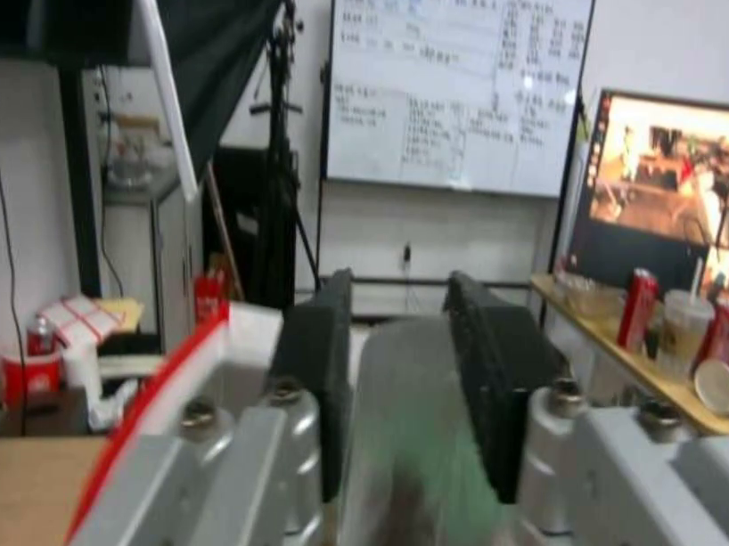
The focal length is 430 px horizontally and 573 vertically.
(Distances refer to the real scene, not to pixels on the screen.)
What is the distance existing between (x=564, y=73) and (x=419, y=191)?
0.945m

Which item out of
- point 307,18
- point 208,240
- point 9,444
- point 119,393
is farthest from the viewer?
point 208,240

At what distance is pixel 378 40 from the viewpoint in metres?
2.219

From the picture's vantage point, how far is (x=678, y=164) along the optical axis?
102.2 centimetres

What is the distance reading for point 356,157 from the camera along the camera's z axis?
2335mm

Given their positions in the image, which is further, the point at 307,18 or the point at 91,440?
the point at 307,18

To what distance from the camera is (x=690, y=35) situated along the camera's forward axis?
8.647 ft

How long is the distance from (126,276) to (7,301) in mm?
669

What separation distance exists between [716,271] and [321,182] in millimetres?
1759

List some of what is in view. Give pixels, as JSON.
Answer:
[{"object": "crushed can", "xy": [434, 463]}]

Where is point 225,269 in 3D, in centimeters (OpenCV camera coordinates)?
(-82.2, -1.5, 254.2)

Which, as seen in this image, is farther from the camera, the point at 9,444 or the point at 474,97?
the point at 474,97

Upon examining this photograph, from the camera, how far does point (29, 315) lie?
1022mm

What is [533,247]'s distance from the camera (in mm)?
2923

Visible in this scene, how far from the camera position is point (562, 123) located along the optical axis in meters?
2.510

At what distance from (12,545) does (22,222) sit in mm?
691

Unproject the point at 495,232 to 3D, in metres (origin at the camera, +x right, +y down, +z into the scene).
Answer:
(0.860, -0.201, 2.839)

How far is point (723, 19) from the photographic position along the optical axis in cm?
264.8
